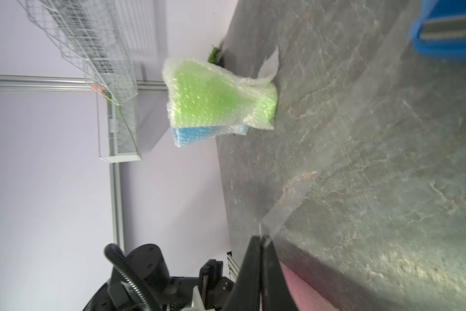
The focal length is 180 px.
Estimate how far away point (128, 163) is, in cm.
71.3
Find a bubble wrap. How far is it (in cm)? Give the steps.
Location: (213, 97)
Endpoints: (168, 89), (276, 89)
Apparent span = 276 − 168 = 108 px
Real span ≈ 17.0 cm
Depth = focal length × real span ÷ apparent span = 180 × 17.0 ÷ 108 = 28.3 cm
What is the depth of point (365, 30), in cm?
17.9
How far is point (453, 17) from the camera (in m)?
0.097
